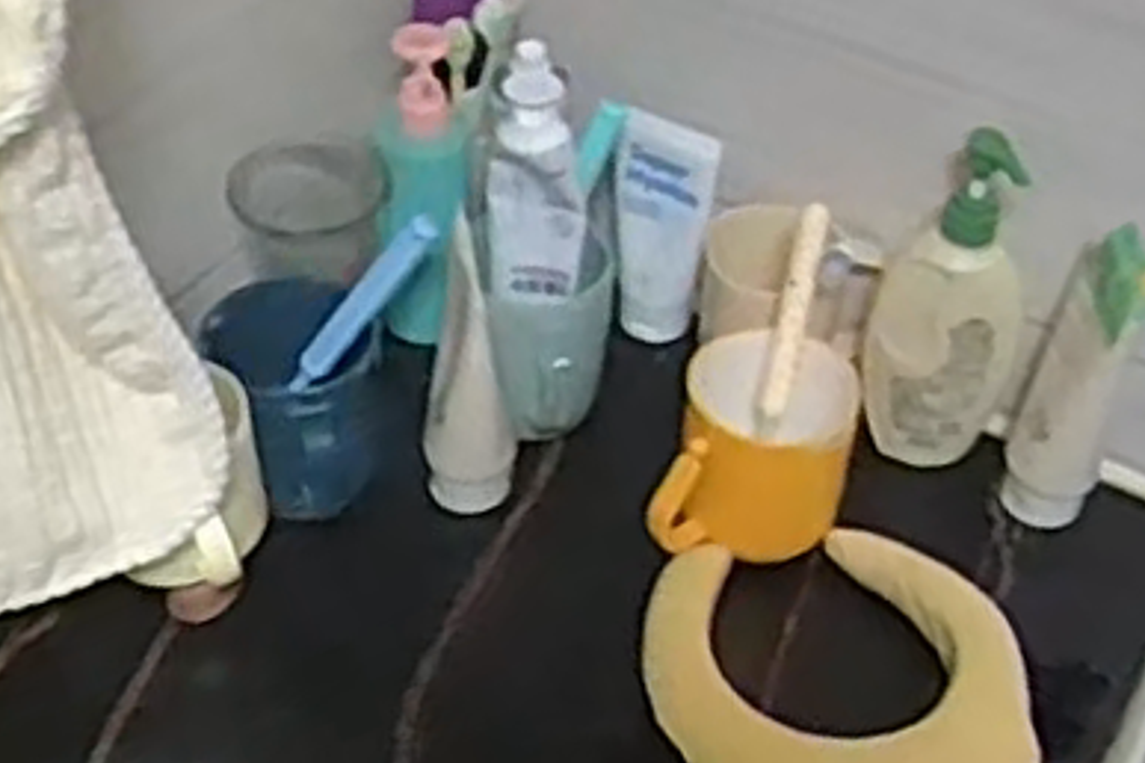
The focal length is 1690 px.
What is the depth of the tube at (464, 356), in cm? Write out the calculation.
Opposite edges: (462, 212), (462, 515)
Real size ≈ 15.2 cm
Size in pixels = 515 - 212 = 303 px
Distance = focal length · real size / size in pixels = 1690 · 15.2 / 303 = 84.8 cm
